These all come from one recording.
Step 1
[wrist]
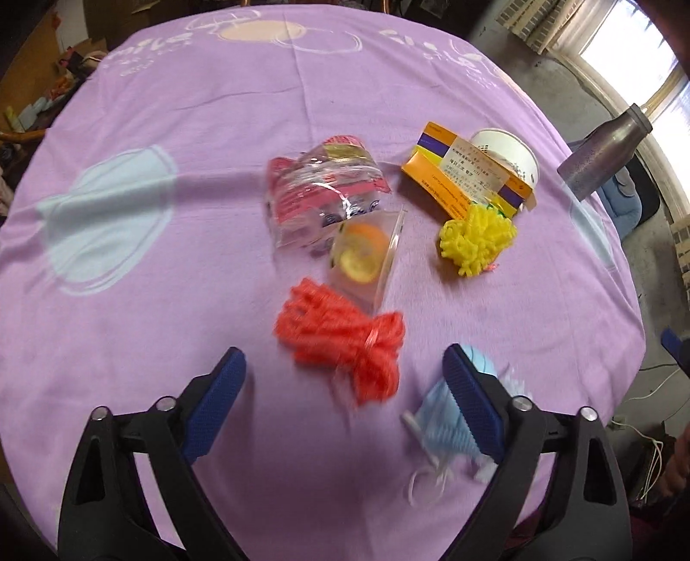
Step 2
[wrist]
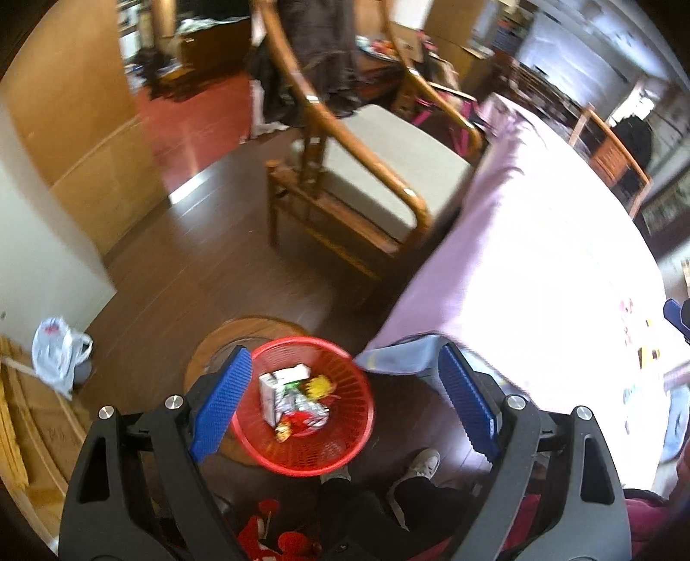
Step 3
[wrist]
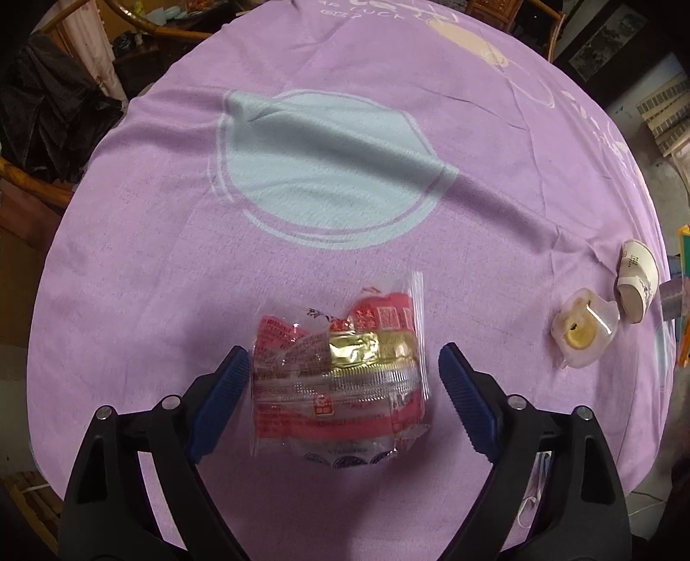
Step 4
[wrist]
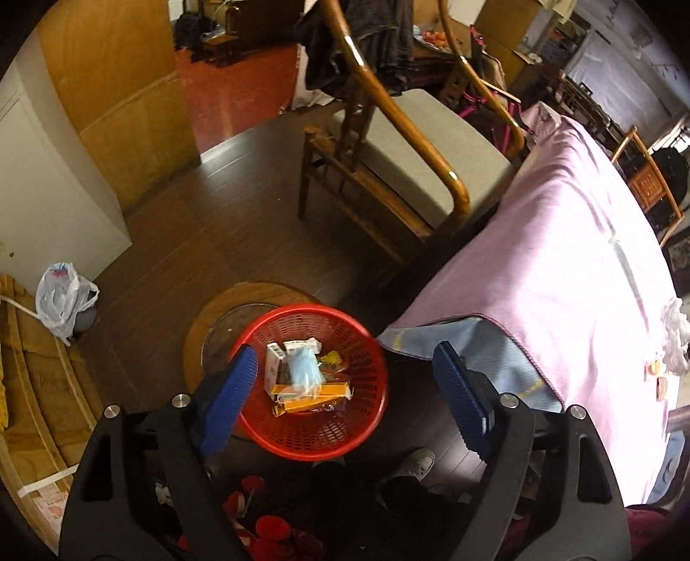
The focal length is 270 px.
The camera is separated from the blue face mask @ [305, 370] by 356 mm.
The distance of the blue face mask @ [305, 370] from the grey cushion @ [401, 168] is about 496 mm.
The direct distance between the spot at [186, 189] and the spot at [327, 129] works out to 804 mm.
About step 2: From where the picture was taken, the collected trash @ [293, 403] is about 425 mm away.
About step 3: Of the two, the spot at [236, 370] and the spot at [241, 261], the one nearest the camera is the spot at [236, 370].
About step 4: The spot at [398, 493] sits 560 mm from the camera.
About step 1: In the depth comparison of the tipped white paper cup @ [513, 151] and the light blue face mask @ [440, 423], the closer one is the light blue face mask.
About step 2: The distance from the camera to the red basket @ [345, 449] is 332 mm.
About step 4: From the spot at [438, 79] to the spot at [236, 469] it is 2417 mm.
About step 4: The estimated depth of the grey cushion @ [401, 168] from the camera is 592 mm.
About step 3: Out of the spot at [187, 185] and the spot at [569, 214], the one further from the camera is the spot at [569, 214].
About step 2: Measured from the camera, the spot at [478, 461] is 814 mm away.
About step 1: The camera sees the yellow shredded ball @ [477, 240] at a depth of 149 mm.
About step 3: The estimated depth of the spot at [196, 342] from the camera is 115 mm.
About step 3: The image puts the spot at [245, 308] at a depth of 125 mm.
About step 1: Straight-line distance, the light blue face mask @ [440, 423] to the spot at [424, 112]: 301 mm.
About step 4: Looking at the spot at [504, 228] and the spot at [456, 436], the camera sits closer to the spot at [504, 228].
